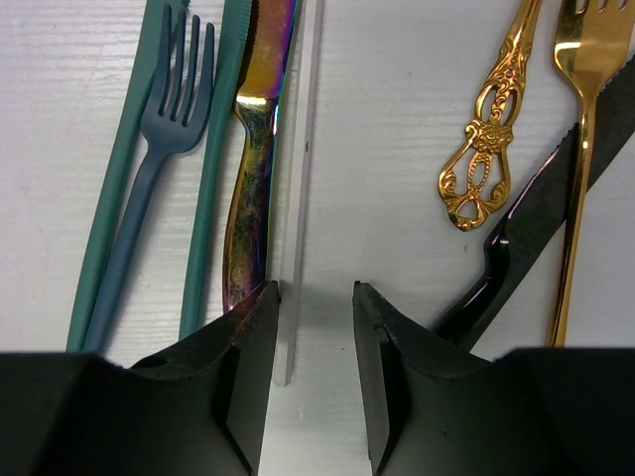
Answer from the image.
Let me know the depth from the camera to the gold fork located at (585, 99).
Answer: The depth of the gold fork located at (585, 99) is 5.1 inches.
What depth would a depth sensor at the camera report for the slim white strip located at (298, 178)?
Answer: Looking through the camera, the slim white strip located at (298, 178) is about 5.7 inches away.
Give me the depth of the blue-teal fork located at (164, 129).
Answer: The blue-teal fork located at (164, 129) appears at a camera distance of 5.7 inches.
